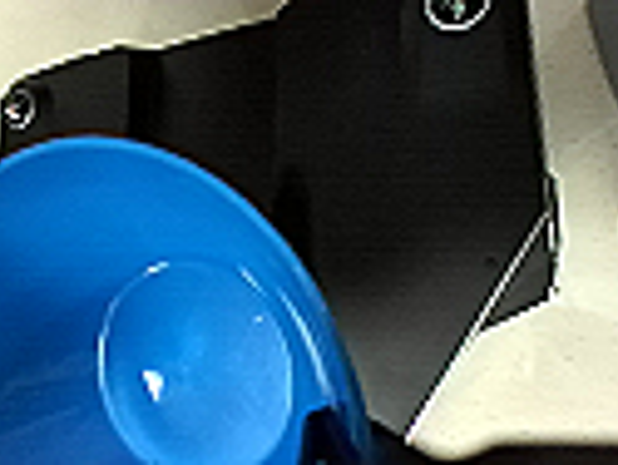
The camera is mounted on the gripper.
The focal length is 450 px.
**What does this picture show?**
A shiny blue bowl is in front of a flat black object with bright round fittings near its edge, against a cream-coloured background.

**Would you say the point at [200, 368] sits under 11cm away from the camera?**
nope

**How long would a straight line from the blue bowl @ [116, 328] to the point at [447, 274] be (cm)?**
29.0cm

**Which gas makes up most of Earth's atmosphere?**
Nitrogen

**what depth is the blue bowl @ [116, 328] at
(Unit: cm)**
17.7cm

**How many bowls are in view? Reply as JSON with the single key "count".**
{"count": 1}

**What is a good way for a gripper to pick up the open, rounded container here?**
Pinch its rim gently with one finger inside and one outside, and keep it level while lifting.

